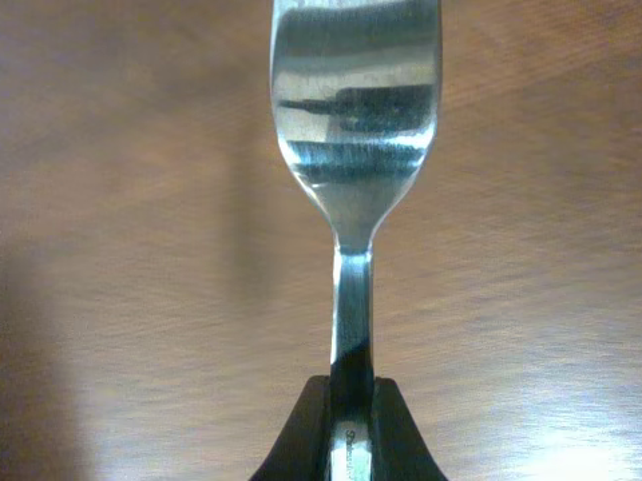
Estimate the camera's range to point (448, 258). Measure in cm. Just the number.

19.6

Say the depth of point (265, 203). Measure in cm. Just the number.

21.0

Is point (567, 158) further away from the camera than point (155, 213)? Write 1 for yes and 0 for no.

0

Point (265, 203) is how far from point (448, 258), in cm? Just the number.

9.0

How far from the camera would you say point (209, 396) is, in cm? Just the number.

22.3

